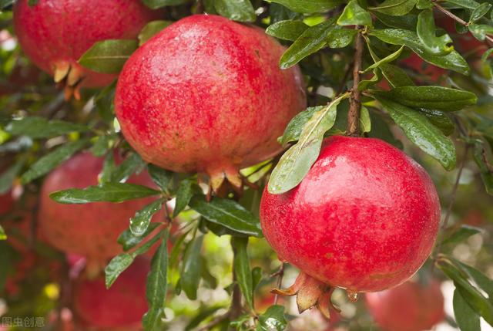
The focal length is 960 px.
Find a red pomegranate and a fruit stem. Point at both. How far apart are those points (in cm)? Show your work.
Red pomegranate: pixel (207, 98), depth ≈ 45.7 cm
Fruit stem: pixel (355, 89), depth ≈ 43.8 cm
Gap in the image plane ≈ 6.8 cm
Depth gap = 45.7 - 43.8 = 1.9 cm
Straight-line distance = √(gap in the image plane² + depth gap²) = √(6.8² + 1.9²) = 7.1 cm
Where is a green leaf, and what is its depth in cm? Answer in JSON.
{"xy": [103, 194], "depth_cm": 50.4}
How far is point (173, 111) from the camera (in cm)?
45.9
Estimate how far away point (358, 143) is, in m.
0.42
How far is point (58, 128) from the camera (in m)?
0.62
